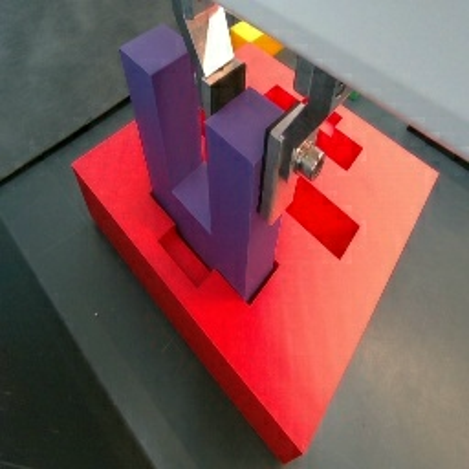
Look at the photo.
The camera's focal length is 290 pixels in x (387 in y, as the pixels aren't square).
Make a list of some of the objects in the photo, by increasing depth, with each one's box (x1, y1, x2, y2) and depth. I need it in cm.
1. red block with slots: [73, 46, 438, 462]; 17.5 cm
2. yellow block: [231, 22, 284, 55]; 38.4 cm

